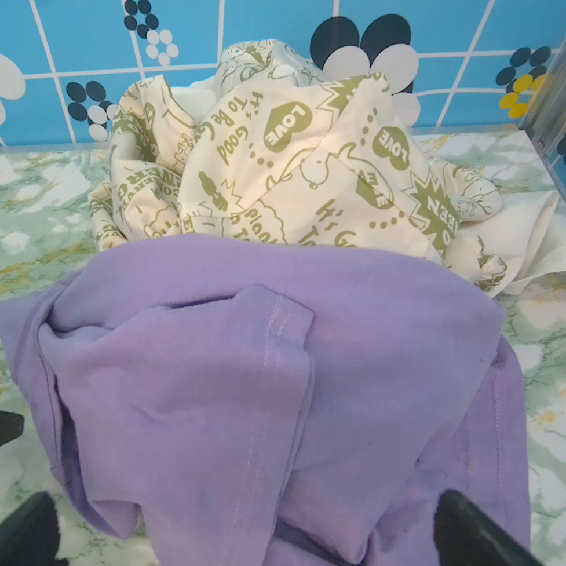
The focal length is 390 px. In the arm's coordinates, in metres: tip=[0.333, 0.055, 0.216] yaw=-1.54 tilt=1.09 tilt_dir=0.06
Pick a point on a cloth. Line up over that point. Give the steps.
Cloth: pixel (265, 395)
Spot straight below the gripper: (252, 552)
Error right in the picture ≈ 0.009 m
Error up in the picture ≈ 0.057 m
Picture right, in the arm's axes = (cos(yaw), sin(yaw)) = (cos(-1.54), sin(-1.54)) = (0.031, -1.000)
Picture up, in the arm's axes = (-sin(yaw), cos(yaw)) = (1.000, 0.031)
Move = error right · picture right + error up · picture up = 0.009 · (0.031, -1.000) + 0.057 · (1.000, 0.031) = (0.057, -0.007) m
Goal = tip + move = (0.333, 0.055) + (0.057, -0.007) = (0.390, 0.048) m
Distance to move = √(0.057² + (-0.007)²) = 0.057 m
Lined up to begin with (within 0.02 m)? 0.057 ≥ 0.02, so no
